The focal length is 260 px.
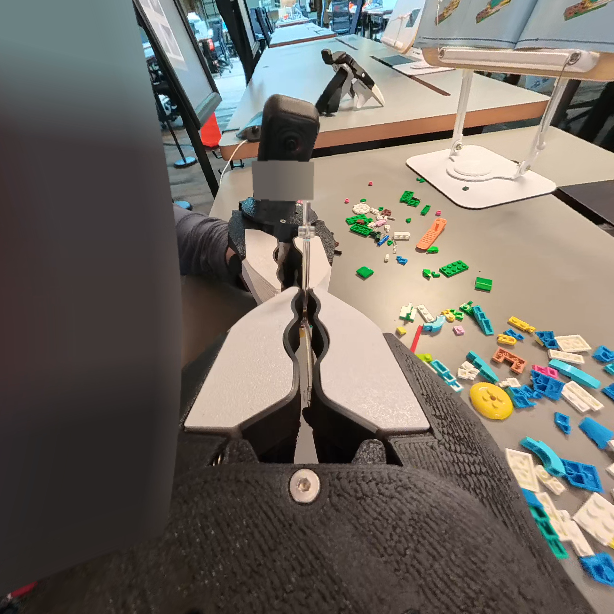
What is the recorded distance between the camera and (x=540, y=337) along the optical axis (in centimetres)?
24.8

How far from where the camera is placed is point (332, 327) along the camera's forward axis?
0.10 metres

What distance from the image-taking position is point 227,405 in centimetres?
6.8

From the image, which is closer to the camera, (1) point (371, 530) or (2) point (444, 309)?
(1) point (371, 530)

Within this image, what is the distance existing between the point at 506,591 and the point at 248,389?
60 millimetres

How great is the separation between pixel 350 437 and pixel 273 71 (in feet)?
5.67

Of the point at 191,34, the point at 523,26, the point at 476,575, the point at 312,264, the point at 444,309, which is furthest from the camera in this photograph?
the point at 191,34

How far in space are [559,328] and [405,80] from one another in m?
0.95

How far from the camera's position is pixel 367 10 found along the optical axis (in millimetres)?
4650

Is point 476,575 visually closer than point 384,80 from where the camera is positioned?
Yes

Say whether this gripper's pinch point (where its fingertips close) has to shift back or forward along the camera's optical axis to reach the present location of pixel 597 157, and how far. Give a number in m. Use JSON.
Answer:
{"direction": "forward", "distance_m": 0.327}

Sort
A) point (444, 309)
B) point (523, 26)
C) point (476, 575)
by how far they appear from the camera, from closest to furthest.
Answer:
point (476, 575) < point (444, 309) < point (523, 26)

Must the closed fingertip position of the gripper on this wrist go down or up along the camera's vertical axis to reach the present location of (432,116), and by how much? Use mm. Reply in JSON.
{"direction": "up", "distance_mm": 413}

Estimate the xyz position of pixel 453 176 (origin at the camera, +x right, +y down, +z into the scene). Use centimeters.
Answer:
(26.9, -23.9, 47.2)

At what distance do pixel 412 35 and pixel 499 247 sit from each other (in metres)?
0.85

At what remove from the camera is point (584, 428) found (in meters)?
0.20

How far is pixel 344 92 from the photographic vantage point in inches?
25.99

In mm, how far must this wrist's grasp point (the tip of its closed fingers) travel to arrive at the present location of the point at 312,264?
61

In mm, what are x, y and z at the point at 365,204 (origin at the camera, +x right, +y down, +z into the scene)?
(102, -178, 447)

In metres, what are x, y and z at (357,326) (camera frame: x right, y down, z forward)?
(0.019, 0.007, 0.097)

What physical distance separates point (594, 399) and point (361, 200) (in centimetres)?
38.7

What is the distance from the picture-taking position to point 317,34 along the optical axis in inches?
105.16

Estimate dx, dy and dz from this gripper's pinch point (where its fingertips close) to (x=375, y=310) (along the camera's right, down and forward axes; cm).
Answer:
(8.0, 1.5, 15.8)

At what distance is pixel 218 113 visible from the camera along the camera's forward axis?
3.50 meters

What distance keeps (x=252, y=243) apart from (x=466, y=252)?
295mm

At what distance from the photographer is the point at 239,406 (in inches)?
2.66

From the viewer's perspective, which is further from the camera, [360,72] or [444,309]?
[360,72]
